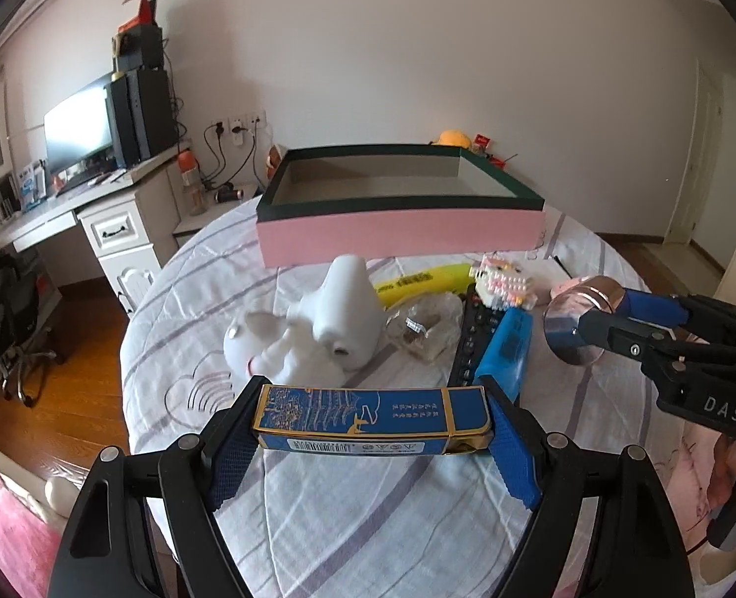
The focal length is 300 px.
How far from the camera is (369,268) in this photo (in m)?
0.262

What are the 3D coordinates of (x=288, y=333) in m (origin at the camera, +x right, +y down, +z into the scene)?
(-0.037, 0.016, 0.140)

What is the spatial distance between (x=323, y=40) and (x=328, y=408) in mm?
1377

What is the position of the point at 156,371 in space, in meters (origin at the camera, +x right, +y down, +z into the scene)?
(-0.145, 0.050, 0.169)

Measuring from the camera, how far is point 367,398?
9.7cm

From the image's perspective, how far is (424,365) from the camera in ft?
0.593

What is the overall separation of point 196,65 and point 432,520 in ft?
4.998

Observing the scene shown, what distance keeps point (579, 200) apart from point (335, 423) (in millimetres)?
2148

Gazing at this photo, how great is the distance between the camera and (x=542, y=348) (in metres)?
0.187

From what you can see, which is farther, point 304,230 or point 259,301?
point 304,230

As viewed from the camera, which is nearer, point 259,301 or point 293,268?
point 259,301

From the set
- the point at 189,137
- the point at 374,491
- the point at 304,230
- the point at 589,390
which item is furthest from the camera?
the point at 189,137

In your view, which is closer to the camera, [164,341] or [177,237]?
[164,341]

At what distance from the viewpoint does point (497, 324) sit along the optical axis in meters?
0.194

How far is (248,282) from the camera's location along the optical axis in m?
0.247

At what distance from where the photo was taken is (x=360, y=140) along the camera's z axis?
1228 mm

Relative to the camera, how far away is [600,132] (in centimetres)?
126.0

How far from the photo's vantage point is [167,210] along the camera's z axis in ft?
3.009

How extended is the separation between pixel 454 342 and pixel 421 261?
0.339 ft

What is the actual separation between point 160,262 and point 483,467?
1104mm

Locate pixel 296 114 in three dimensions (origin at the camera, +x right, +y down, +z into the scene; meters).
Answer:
(-0.305, -0.785, 1.107)

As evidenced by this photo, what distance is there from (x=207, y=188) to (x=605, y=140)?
2302 millimetres

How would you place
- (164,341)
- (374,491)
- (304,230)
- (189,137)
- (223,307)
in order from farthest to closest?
(189,137), (304,230), (223,307), (164,341), (374,491)
